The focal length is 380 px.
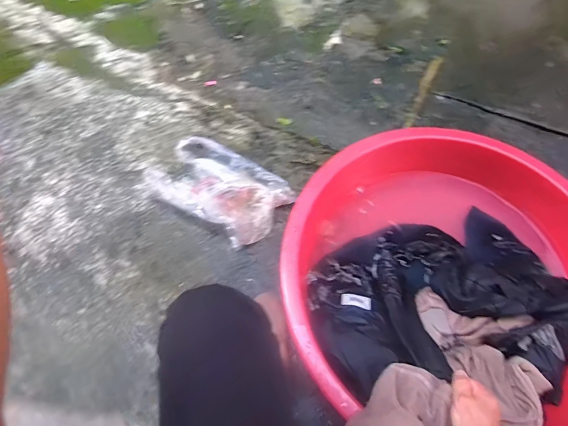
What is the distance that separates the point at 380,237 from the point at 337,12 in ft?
3.02

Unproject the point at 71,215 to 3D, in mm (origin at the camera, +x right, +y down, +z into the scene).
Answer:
(-540, 7, 971)

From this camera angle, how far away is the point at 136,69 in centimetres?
123.6

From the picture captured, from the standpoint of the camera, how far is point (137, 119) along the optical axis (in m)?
1.12

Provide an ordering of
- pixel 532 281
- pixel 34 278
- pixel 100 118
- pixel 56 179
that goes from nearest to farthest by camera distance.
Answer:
1. pixel 532 281
2. pixel 34 278
3. pixel 56 179
4. pixel 100 118

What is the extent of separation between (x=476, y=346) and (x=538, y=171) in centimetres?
40.9

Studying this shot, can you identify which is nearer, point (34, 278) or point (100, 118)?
point (34, 278)

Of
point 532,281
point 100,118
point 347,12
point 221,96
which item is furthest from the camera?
point 347,12

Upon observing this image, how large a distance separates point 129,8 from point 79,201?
2.681 feet

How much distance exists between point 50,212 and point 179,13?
33.86 inches

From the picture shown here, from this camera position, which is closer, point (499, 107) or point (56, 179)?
point (56, 179)

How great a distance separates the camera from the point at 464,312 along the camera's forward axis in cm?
77.5

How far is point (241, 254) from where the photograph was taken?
92.2cm

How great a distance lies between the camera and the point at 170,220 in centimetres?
95.2

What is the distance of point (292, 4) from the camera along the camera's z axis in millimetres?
1379

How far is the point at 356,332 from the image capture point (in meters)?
0.69

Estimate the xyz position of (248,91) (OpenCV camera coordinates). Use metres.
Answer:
(-0.117, -0.397, 1.245)

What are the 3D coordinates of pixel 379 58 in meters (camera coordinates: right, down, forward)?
(0.321, -0.519, 1.278)

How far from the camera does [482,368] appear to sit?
0.70m

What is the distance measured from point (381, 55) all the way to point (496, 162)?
597 millimetres

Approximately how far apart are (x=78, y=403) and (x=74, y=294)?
0.752 feet

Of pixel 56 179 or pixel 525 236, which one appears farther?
pixel 56 179

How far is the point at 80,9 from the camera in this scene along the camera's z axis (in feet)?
4.50
